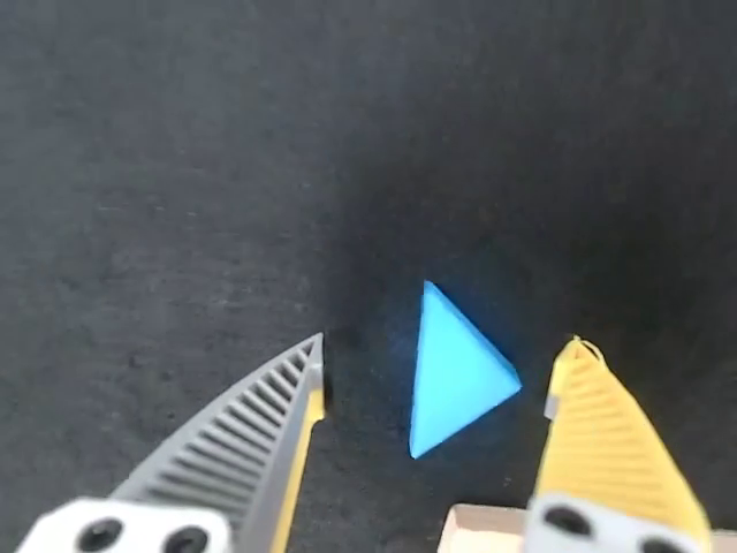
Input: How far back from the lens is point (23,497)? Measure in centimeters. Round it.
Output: 14 cm
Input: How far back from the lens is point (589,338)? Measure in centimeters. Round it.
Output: 12 cm
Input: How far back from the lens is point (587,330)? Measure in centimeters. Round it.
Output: 12 cm
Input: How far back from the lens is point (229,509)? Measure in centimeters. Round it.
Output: 8 cm
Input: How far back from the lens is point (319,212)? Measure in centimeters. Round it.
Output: 11 cm
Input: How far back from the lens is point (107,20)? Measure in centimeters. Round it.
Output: 9 cm
